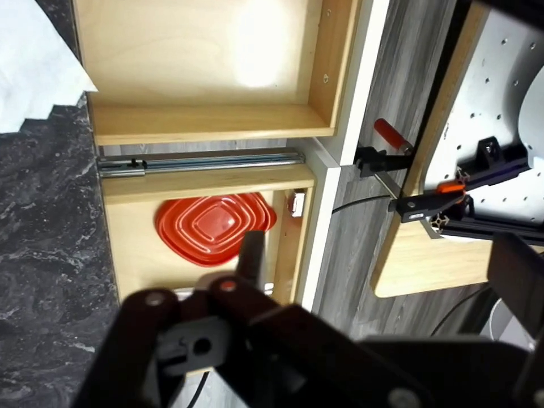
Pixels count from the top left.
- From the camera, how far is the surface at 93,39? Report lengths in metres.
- Around 0.473 metres.
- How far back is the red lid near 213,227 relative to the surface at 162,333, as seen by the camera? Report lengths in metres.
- Around 0.557 metres.
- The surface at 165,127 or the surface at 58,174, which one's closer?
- The surface at 58,174.
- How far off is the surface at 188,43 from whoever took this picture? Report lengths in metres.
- Around 0.502 metres.
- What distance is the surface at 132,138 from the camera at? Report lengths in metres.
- Around 0.465 metres.
